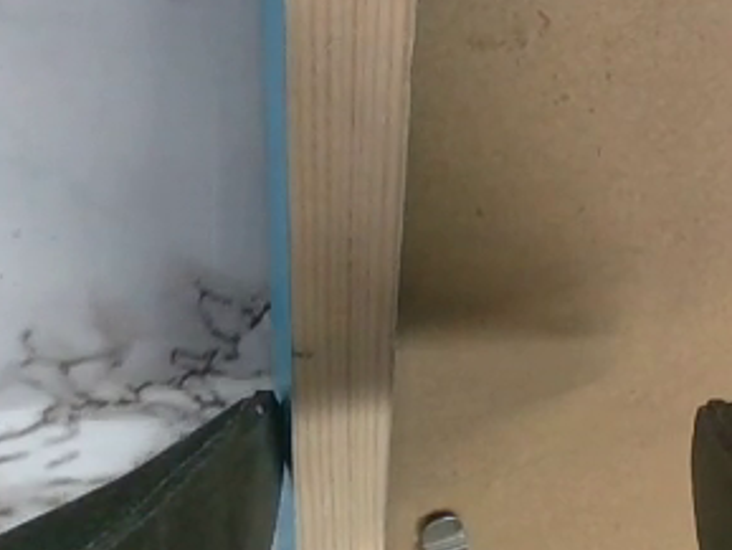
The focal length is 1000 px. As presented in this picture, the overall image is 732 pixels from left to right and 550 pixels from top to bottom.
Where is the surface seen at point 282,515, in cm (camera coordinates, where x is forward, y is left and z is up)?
(16.6, 1.3, -4.0)

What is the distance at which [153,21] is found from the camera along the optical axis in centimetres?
12.6

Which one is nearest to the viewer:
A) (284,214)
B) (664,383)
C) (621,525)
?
(284,214)

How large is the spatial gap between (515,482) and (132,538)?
0.106 metres

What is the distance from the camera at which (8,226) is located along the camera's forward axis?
140 mm

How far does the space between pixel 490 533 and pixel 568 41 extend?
10.4 centimetres

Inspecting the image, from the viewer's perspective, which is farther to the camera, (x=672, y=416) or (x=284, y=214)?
(x=672, y=416)

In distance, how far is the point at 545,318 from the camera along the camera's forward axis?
6.48 inches

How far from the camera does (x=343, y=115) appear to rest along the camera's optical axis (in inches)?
4.81

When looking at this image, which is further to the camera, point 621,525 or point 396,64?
point 621,525

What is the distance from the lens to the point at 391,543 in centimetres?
19.2

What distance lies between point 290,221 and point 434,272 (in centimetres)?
3.3

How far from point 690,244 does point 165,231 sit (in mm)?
83

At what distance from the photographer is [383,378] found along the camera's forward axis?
5.82 inches

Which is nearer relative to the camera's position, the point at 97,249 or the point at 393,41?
the point at 393,41

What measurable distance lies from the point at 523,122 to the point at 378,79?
3.0cm

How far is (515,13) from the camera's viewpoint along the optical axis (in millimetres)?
132

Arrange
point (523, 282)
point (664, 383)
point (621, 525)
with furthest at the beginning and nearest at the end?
1. point (621, 525)
2. point (664, 383)
3. point (523, 282)

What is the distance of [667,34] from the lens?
13.7 cm

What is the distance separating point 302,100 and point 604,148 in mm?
50

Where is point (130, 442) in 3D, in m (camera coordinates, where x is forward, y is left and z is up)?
(0.167, 0.037, -0.027)

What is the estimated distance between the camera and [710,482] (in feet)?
0.425

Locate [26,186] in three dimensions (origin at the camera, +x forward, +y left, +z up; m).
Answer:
(0.137, 0.043, 0.011)
